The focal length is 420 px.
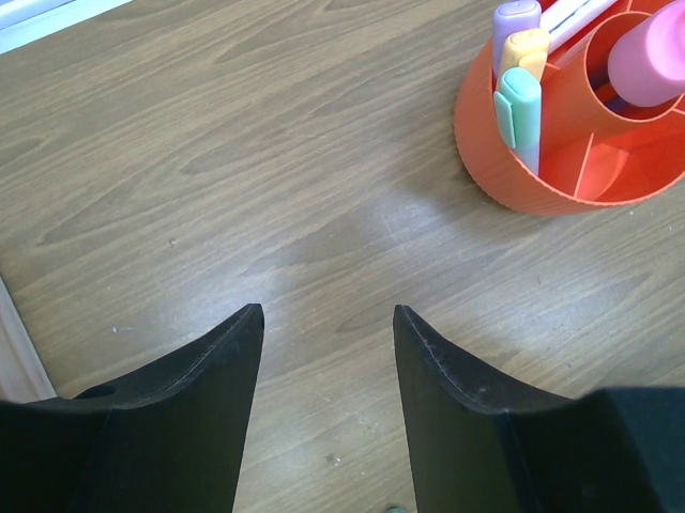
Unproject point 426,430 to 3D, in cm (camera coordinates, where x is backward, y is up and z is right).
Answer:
(-9.0, -3.6, 1.8)

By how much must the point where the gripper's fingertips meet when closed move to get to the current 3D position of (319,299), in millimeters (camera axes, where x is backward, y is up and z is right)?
(-188, -12, -14)

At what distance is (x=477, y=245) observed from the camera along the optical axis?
34.6 cm

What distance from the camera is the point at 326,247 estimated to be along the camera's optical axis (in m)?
0.338

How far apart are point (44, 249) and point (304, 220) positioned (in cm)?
20.3

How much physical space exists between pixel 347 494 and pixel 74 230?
302 millimetres

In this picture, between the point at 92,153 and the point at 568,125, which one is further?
the point at 92,153

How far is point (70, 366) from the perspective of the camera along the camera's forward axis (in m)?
0.323

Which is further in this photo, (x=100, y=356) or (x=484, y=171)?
(x=100, y=356)

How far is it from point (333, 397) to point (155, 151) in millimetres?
242

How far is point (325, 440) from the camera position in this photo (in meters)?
0.336

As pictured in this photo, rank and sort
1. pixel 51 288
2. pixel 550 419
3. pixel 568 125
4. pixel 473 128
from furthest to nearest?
pixel 51 288
pixel 473 128
pixel 568 125
pixel 550 419

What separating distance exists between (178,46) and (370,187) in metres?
0.191

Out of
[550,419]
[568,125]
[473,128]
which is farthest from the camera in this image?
[473,128]

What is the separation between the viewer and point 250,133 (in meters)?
0.334

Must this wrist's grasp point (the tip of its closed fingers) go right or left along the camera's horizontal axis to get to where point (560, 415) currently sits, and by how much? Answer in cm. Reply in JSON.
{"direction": "right", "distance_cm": 2.7}

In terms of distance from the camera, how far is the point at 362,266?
0.340 m

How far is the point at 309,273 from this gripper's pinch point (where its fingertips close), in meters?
0.189

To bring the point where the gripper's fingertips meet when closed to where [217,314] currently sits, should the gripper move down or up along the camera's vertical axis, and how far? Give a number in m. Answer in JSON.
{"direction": "down", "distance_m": 0.023}

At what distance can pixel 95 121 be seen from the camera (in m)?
0.326

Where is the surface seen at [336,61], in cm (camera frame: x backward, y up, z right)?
(-34.0, 16.3, -0.7)

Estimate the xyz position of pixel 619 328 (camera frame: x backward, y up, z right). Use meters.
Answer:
(-0.354, -0.057, 0.234)

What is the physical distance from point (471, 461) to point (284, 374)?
0.290 metres

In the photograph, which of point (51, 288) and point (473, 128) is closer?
point (473, 128)

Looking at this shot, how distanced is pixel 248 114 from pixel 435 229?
0.176m

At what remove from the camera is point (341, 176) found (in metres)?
0.339

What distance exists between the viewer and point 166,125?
1.082 ft
